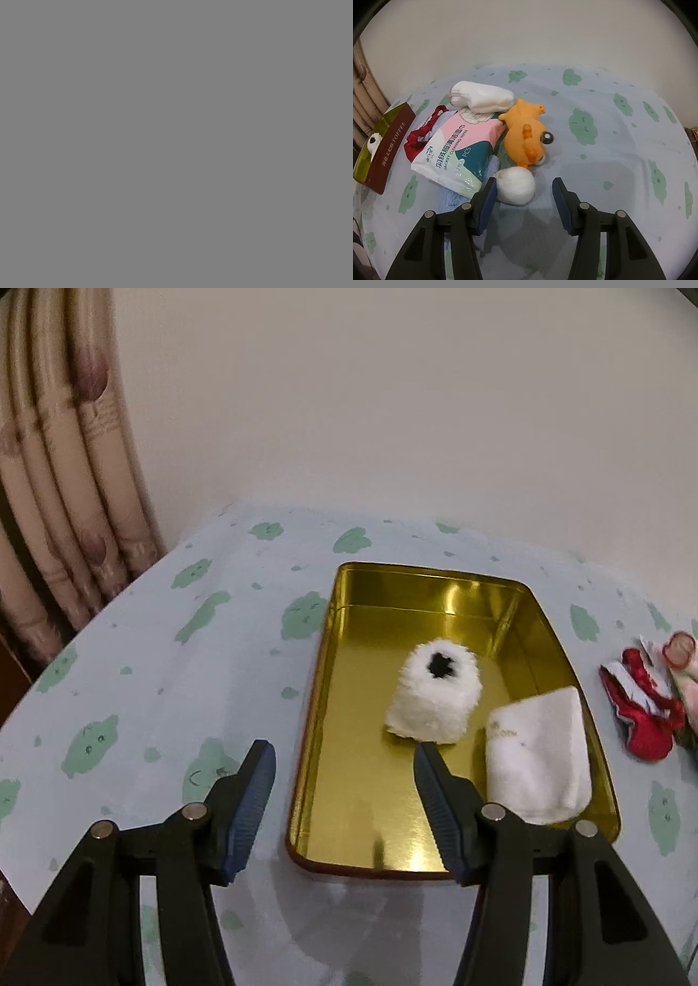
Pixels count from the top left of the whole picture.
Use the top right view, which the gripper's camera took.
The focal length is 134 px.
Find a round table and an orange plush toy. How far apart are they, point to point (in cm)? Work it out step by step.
Round table: at (601, 172), depth ≈ 13.2 cm
Orange plush toy: at (526, 133), depth ≈ 11.6 cm
Offset in the image plane ≈ 9.5 cm
Depth offset = 13.2 - 11.6 = 1.6 cm
Straight-line distance = sqrt(offset in the image plane^2 + depth offset^2) = sqrt(9.5^2 + 1.6^2) = 9.6 cm
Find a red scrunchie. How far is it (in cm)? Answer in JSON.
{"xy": [415, 137], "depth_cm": 14.4}
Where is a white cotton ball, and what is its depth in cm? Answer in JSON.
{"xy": [515, 185], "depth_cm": 10.7}
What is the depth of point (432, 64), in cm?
32.5
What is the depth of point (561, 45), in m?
0.251
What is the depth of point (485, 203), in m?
0.080
